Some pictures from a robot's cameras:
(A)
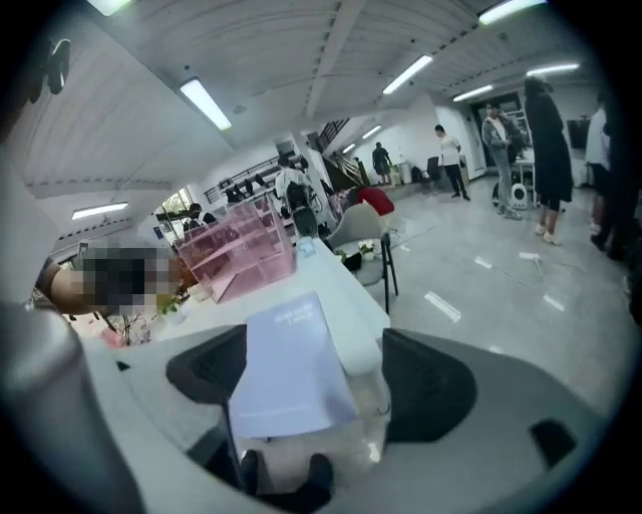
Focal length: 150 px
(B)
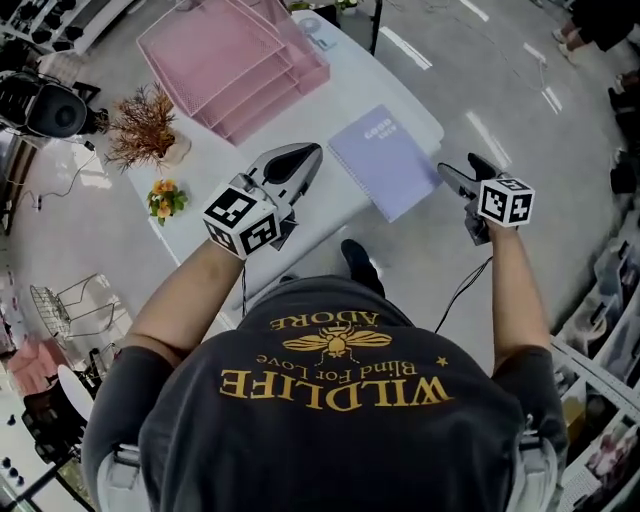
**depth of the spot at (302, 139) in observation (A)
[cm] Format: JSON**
{"estimate_cm": 335}

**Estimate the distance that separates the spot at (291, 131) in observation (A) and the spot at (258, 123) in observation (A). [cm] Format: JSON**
{"estimate_cm": 89}

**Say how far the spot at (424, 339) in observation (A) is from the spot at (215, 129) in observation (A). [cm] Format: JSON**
{"estimate_cm": 351}

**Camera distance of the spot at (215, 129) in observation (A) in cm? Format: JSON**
{"estimate_cm": 198}

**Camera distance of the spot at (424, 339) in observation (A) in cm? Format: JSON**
{"estimate_cm": 6}

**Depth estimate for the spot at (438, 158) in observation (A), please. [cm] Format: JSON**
{"estimate_cm": 323}

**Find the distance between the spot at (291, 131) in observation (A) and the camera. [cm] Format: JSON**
{"estimate_cm": 321}

